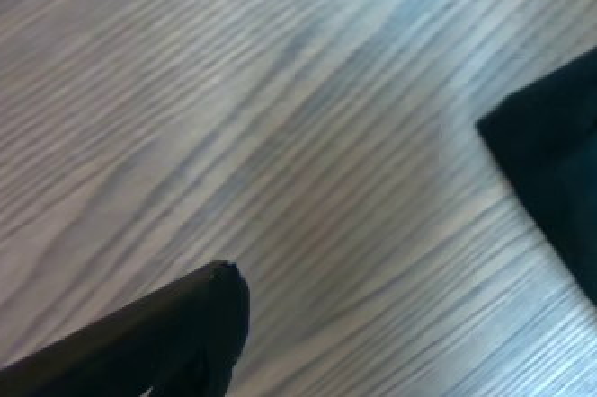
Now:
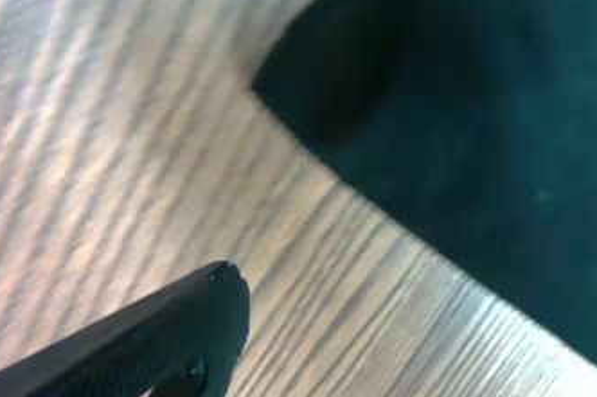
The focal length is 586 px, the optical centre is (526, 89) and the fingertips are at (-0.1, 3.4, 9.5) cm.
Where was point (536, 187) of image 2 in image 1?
out of view
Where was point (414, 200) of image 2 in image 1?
[574, 210]
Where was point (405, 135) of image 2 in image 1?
[581, 169]
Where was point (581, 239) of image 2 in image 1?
out of view
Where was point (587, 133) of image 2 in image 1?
out of view
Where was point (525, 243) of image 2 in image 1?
out of view
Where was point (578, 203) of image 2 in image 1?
out of view
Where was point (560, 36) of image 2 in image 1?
out of view
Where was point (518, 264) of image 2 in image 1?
out of view
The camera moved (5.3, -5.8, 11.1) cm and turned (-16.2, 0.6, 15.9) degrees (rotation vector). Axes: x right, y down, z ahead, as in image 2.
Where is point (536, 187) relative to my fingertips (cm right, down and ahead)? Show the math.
Same point in image 1: out of view, so can't triangulate
Estimated depth ≈ 15.3 cm
Right of the camera = (x − centre x) × depth / focal length = (536 − 526) × 15.3 / 586 = 0.3 cm
Down from the camera = (y − centre y) × depth / focal length = (187 − 89) × 15.3 / 586 = 2.6 cm
From the fingertips = (right, down, depth) − fingertips = (0.3, 2.6, 15.3) − (-0.1, 3.4, 9.5) = (0.4, -0.8, 5.8) cm
Would the fingertips close on that exact spot? no
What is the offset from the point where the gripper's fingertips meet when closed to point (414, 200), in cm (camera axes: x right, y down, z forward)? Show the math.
Same point in image 1: (574, 210)
Lens distortion: small
Without the rotation = (574, 210) rotated by (16.2, -0.6, -15.9) degrees = (575, 28)
Parallax in y = 28 − 200 = -172 px
Pixels from centre = 28 − 89 = -61 px
Depth = (focal length × move down − pixels from centre × move ahead) / parallax = (586 × (-5.8) − (-61) × 11.1) / (-172) = (-3398.8 − (-677.1)) / (-172) = -2721.7 / (-172) = 15.8 cm
Right of the camera = (x − centre x) × depth / focal length = (414 − 526) × 15.8 / 586 = -3.0 cm
Down from the camera = (y − centre y) × depth / focal length = (200 − 89) × 15.8 / 586 = 3.0 cm
From the fingertips = (right, down, depth) − fingertips = (-3.0, 3.0, 15.8) − (-0.1, 3.4, 9.5) = (-2.9, -0.4, 6.3) cm
Would the fingertips close on that exact spot? no
